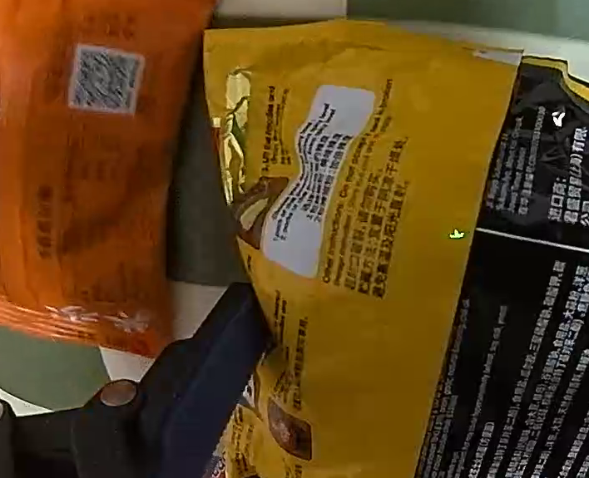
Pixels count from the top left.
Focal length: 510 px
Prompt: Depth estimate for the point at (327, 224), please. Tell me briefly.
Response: From where the picture was taken, the point at (327, 224) is about 9.4 cm away.

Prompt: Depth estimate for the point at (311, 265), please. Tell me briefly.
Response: From where the picture was taken, the point at (311, 265) is about 9.6 cm away.

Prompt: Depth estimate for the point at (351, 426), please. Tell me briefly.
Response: From where the picture was taken, the point at (351, 426) is about 10.0 cm away.

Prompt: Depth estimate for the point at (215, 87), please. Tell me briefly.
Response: From where the picture was taken, the point at (215, 87) is about 11.5 cm away.

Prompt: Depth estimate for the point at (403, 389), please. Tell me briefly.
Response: From where the picture was taken, the point at (403, 389) is about 9.3 cm away.

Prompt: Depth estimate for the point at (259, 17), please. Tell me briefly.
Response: From where the picture was taken, the point at (259, 17) is about 12.9 cm away.

